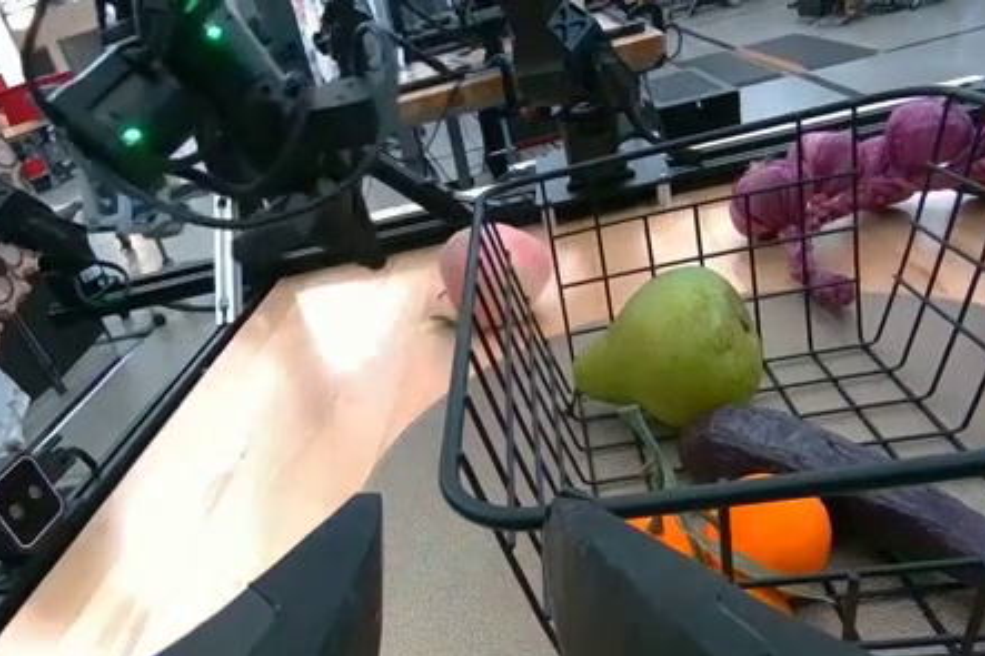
- Estimate how far the pear @ 670,363 sits to the left or right of the gripper tips. Give it in centimetres. Digits only. Positive means left.
= -11.3
- Which is in closer range of the fingertips, the eggplant @ 908,521 or the basket @ 917,374?
= eggplant
- fingertips to the pear @ 670,363, forward component along the gripper's axis only in centimetres? Digits only.
= 22.4
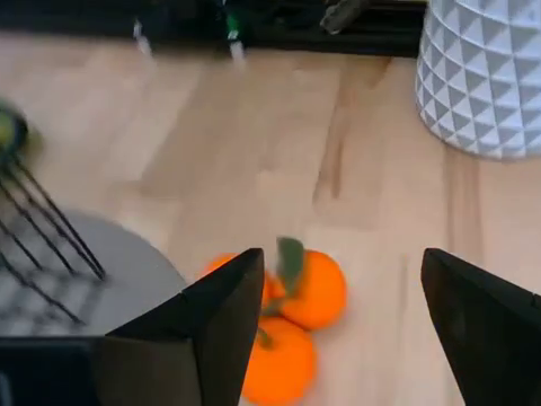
- Estimate how far the leaf @ 286,264 sits to the left or right of the gripper tips. Give it in centimetres. Digits only. Positive means left.
= +2.2
- fingertips to the leaf @ 286,264, forward component along the gripper's axis only in centimetres? Digits only.
= 9.6
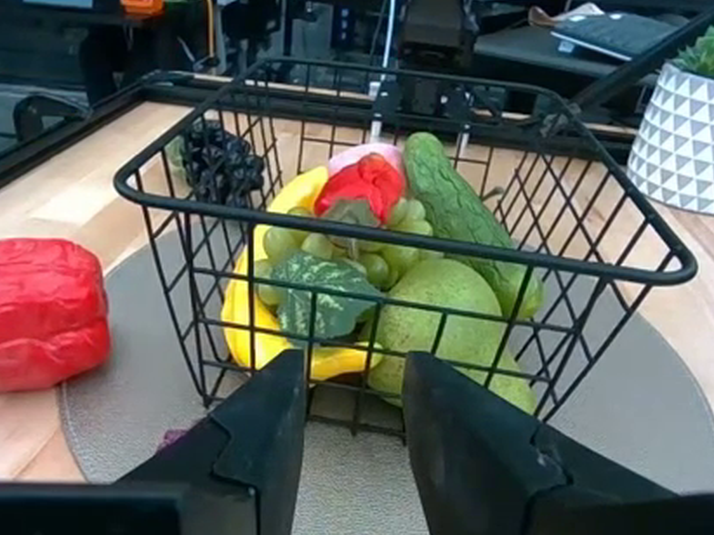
- Estimate how far the cucumber @ 461,219 sits to the left or right of the gripper tips. Give it in centimetres. Digits only. Positive means left.
= -7.9
- fingertips to the red pepper @ 376,188, forward component along the gripper's axis only in centimetres? Digits only.
= 23.4
